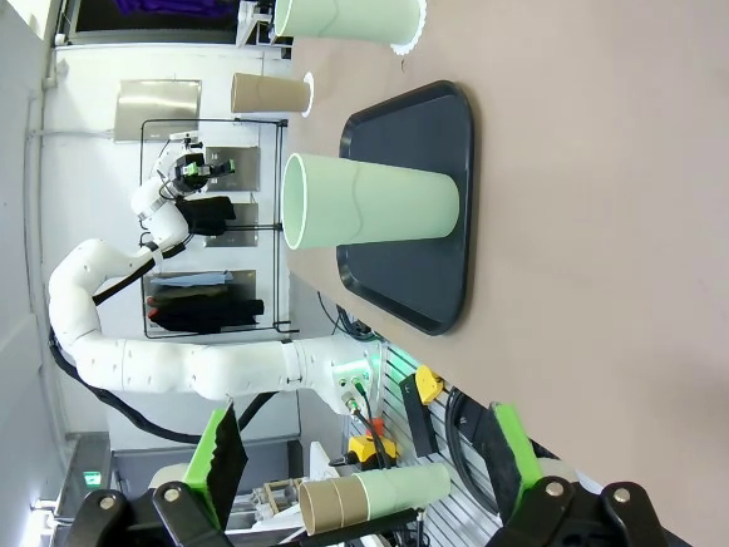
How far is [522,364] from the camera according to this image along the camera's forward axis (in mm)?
362

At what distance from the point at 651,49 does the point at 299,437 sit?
5127mm

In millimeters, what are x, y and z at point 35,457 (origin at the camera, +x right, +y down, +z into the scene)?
(-2822, 1553, 2949)

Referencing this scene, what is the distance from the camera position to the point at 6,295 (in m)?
2.765

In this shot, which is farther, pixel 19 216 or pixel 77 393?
pixel 77 393

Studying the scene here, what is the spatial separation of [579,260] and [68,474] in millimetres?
4829

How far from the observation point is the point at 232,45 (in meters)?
3.893

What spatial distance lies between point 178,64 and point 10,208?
2014 millimetres

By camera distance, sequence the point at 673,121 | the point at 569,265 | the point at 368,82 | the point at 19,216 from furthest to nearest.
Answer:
the point at 19,216 → the point at 368,82 → the point at 569,265 → the point at 673,121

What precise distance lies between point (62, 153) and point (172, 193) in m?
3.403

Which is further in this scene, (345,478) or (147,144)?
(147,144)

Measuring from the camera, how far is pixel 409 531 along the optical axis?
2.558 feet

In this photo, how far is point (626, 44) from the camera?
242 millimetres

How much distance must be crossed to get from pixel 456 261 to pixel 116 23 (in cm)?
475.8

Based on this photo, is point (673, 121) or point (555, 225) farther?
point (555, 225)

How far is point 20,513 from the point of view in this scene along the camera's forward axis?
7.918ft

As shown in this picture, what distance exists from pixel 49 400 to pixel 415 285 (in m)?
4.320

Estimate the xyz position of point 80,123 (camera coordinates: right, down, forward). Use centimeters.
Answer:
(-258.2, -139.7, 345.0)

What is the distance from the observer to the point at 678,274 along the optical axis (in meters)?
0.227

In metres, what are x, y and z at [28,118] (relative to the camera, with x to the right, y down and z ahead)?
(-2.878, -1.366, 2.998)

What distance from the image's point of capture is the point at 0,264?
2662mm

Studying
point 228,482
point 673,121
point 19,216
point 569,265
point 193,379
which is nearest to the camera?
point 228,482

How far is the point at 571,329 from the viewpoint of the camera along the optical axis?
0.311 metres
